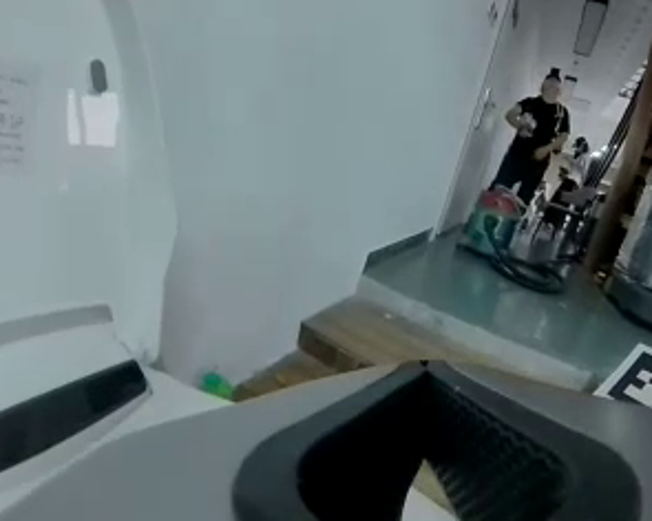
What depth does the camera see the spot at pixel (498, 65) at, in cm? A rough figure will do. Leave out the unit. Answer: 184
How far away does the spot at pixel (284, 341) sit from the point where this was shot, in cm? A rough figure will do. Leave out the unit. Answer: 111
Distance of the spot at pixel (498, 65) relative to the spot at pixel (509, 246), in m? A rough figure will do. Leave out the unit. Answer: 1.30
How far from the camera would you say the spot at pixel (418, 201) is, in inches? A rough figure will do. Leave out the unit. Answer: 65
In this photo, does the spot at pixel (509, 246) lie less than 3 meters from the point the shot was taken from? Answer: Yes.
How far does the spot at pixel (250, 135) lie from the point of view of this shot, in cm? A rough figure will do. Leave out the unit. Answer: 67
